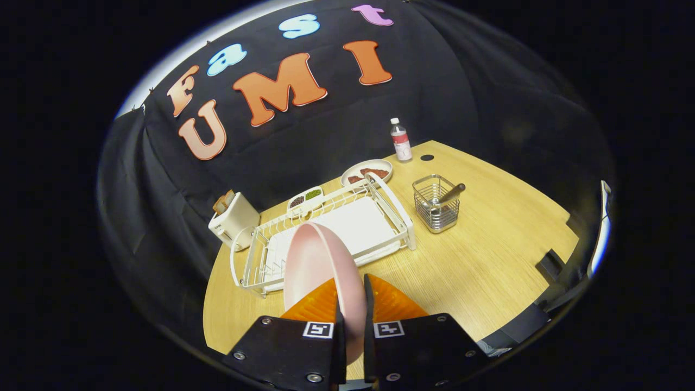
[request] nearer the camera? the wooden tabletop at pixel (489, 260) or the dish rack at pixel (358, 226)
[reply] The wooden tabletop sits closer.
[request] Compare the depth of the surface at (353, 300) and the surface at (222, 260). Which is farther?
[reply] The surface at (222, 260) is further.
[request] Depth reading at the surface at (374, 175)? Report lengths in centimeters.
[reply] Approximately 43.8cm.
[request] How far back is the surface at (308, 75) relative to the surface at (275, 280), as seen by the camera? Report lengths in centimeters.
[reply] Depth difference is 20.9cm.
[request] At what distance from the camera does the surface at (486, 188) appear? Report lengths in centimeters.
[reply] 38.1cm from the camera.
